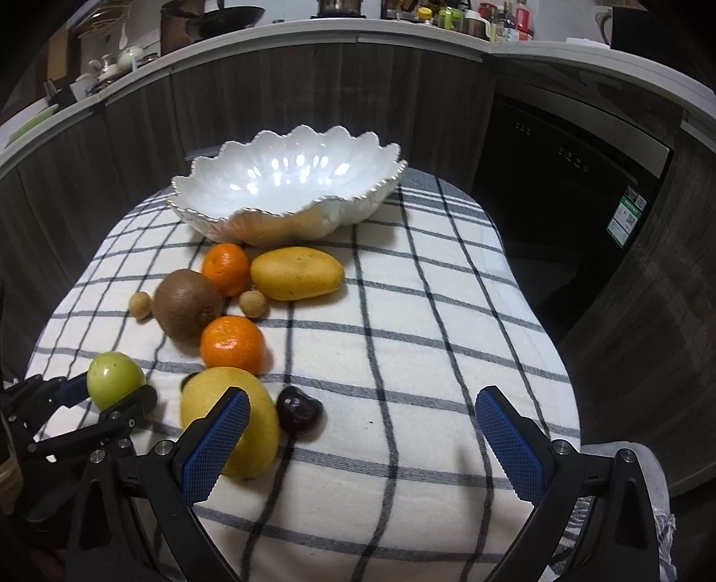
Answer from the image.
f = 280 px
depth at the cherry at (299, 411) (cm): 14.4
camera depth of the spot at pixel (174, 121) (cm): 59.4
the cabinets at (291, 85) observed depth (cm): 57.9
